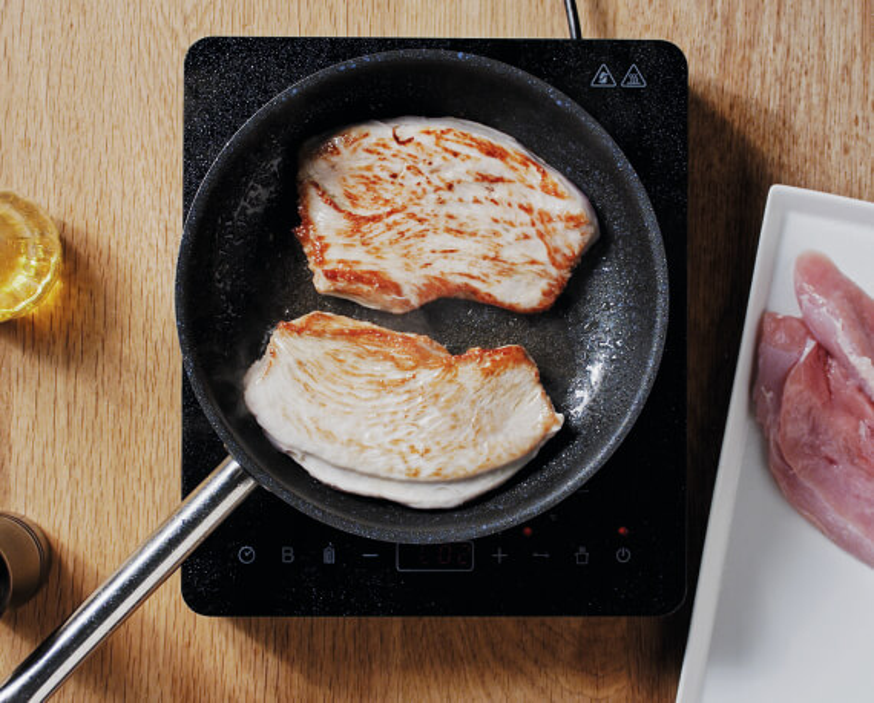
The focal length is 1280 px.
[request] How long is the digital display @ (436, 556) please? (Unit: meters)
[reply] 0.046 meters.
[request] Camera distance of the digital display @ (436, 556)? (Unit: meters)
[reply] 0.762 meters.
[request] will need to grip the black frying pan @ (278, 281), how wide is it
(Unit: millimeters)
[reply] 286 millimeters.
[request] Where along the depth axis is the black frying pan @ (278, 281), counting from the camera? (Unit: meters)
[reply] 0.769 meters.
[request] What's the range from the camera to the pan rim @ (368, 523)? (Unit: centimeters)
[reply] 72.0 centimeters.
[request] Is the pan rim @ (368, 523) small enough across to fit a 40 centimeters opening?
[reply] Yes.
